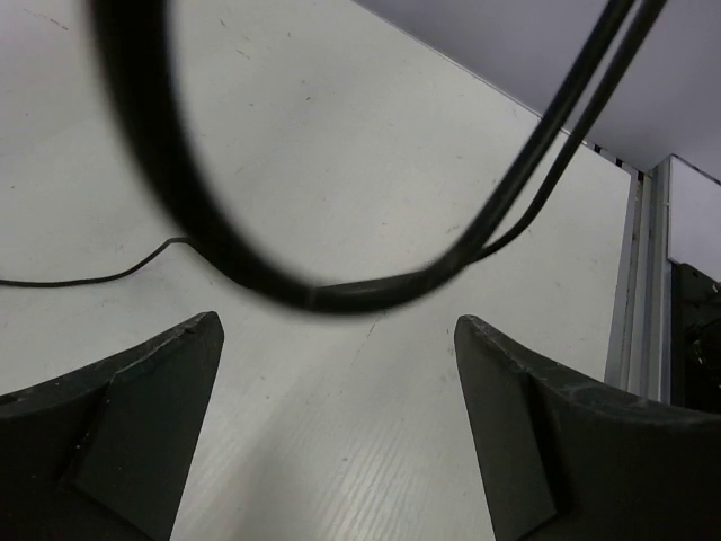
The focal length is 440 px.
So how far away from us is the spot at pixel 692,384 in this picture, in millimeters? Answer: It's 320 millimeters away.
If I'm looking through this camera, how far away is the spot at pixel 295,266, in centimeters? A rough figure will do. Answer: 27 centimeters or so.
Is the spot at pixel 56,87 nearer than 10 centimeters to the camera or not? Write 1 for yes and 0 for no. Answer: 0
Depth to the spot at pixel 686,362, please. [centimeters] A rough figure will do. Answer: 33 centimeters.
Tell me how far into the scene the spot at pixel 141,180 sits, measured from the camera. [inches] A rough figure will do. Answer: Somewhere near 11 inches.
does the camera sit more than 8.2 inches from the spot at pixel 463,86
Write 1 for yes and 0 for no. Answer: 1
